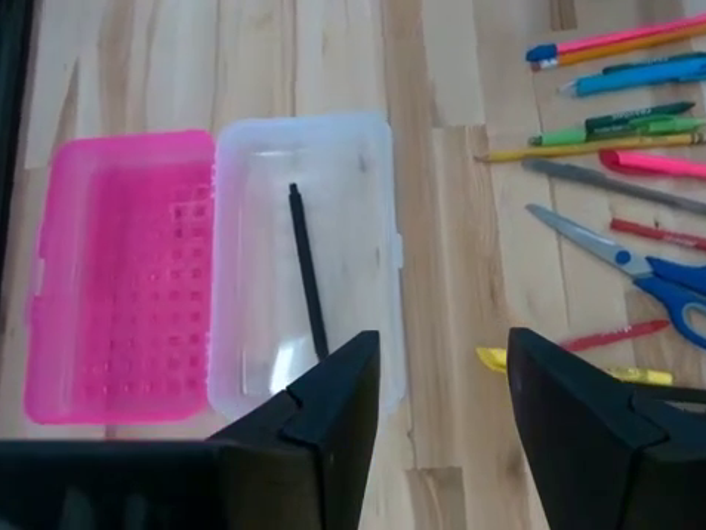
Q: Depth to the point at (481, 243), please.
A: The camera sees the point at (481, 243) at a depth of 36.2 centimetres.
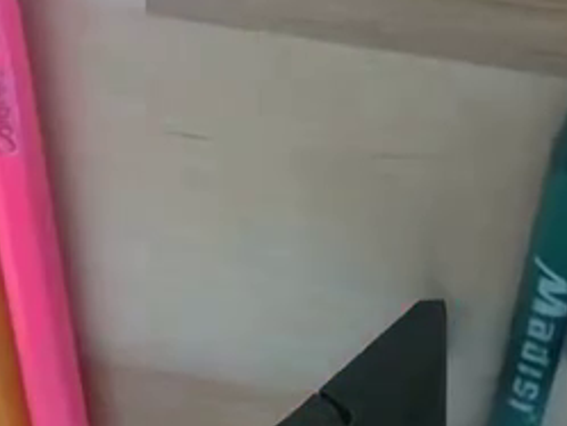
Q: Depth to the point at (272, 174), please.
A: The camera sees the point at (272, 174) at a depth of 10.8 centimetres.
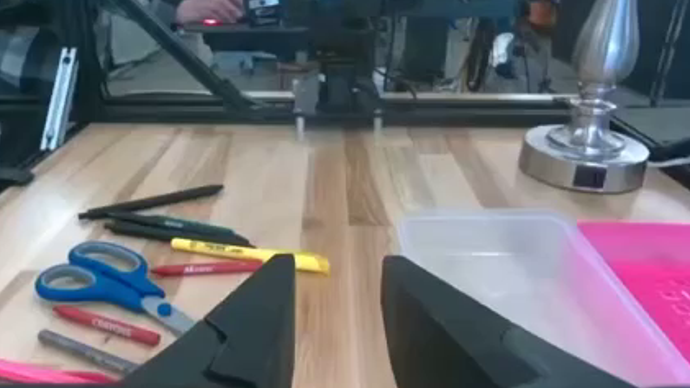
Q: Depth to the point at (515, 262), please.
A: The camera sees the point at (515, 262) at a depth of 44.4 centimetres.
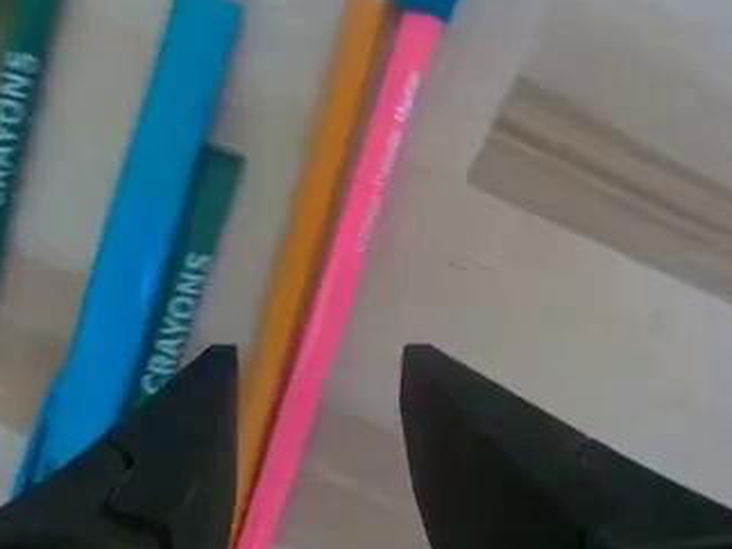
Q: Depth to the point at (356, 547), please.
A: The camera sees the point at (356, 547) at a depth of 17.0 centimetres.
